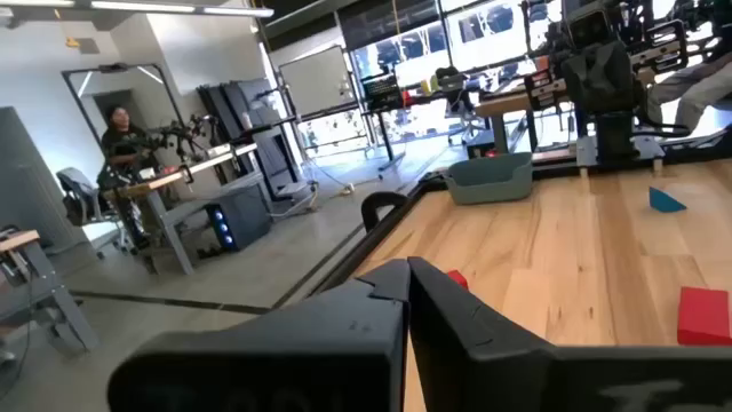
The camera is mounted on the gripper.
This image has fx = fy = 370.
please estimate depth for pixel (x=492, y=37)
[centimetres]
Approx. 403.1 centimetres.
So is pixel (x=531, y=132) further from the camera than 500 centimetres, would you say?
No.
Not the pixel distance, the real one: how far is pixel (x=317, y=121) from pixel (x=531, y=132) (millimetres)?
Approx. 3007 millimetres.
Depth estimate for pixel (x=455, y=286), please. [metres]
Approx. 0.083 metres.
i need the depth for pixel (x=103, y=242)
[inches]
Approx. 165.6 inches.
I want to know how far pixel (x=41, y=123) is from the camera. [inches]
Approx. 146.9 inches.
